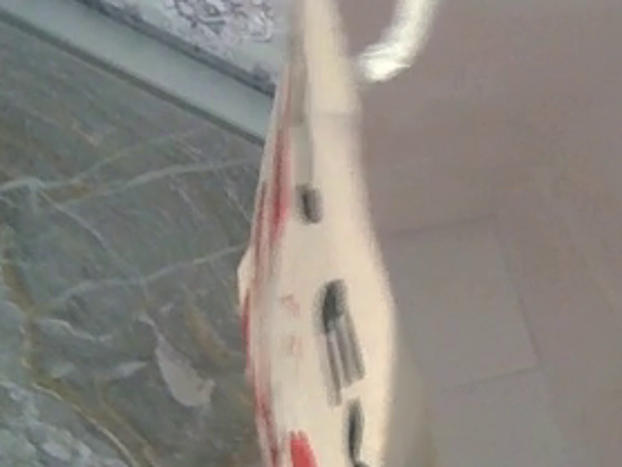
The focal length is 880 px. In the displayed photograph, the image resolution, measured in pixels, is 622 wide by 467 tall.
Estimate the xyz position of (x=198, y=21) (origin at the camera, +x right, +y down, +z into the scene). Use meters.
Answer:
(-0.047, -0.092, 0.385)

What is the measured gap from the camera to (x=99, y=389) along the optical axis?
1.116 feet

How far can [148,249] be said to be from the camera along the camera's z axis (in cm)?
36.2

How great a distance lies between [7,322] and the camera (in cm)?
34.4

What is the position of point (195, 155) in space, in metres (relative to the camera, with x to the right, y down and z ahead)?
(-0.047, -0.033, 0.379)

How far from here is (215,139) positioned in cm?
38.3

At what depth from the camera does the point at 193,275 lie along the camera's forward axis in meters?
0.36

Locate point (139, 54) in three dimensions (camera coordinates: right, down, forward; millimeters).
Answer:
(-73, -78, 396)

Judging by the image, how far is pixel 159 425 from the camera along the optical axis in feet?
1.11

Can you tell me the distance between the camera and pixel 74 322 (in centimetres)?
34.8

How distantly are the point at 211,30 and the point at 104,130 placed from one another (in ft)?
0.20

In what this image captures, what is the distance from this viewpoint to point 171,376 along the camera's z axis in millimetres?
345

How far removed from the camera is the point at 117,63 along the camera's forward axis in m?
0.39
